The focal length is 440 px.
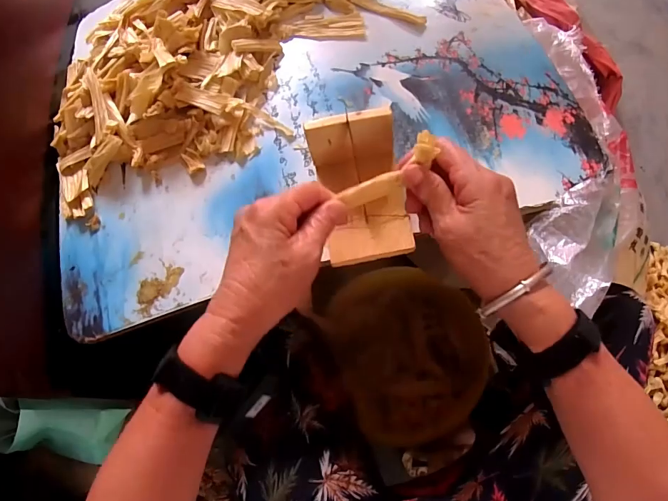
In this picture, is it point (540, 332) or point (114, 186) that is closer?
point (540, 332)

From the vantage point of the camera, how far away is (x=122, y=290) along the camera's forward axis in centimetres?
40.0

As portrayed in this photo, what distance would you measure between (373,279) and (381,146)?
362 mm

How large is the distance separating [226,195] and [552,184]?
31.6cm

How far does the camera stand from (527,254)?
0.276 meters

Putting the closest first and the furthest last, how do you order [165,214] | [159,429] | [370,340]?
[159,429] < [165,214] < [370,340]

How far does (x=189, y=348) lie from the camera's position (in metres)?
0.270

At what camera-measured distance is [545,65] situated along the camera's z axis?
0.444 meters

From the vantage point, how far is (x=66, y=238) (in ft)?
1.416

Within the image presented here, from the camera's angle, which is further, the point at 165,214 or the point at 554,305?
the point at 165,214

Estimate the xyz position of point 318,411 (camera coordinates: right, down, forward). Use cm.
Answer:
(-1.8, 17.9, 47.0)

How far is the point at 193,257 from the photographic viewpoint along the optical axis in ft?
1.311

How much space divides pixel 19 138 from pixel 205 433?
45.4 cm

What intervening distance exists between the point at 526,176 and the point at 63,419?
69.6cm

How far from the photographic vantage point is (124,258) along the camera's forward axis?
1.344 ft

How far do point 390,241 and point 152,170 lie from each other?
0.259m

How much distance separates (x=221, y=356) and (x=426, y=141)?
19.3cm

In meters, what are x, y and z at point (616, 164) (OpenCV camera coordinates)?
(0.300, -0.111, 0.403)

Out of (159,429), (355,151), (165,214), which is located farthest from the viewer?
(165,214)

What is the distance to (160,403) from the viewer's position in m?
0.256

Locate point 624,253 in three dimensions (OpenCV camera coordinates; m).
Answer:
(0.473, -0.021, 0.612)

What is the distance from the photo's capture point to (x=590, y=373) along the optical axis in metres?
0.250
